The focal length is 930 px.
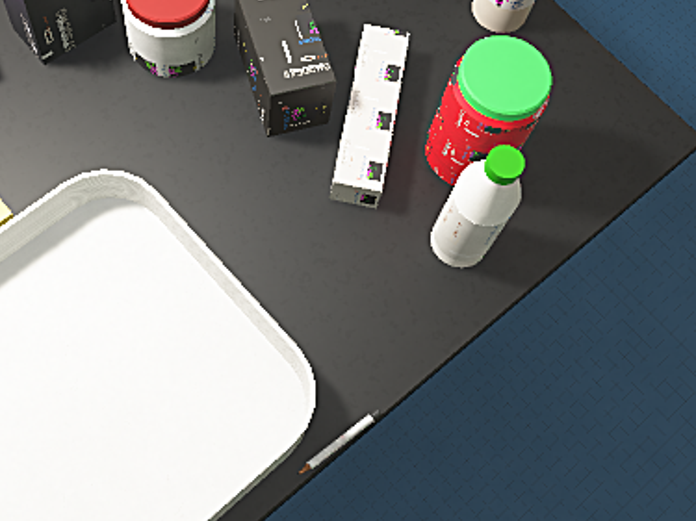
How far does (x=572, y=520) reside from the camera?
1.492 metres

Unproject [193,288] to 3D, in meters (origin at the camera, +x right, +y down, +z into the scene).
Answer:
(-0.143, 0.025, 0.854)

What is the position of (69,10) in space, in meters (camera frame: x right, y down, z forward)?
(-0.270, -0.243, 0.884)

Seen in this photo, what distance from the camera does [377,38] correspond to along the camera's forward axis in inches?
36.90

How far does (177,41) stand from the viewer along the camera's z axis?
2.873 ft

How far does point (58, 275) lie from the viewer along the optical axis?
0.843 metres

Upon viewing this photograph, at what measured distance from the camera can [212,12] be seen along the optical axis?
885 millimetres

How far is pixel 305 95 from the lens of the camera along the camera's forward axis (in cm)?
87.1

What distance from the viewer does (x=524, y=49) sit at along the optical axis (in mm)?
821

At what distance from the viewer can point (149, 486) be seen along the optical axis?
78.5 cm

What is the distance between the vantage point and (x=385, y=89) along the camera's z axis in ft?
3.004
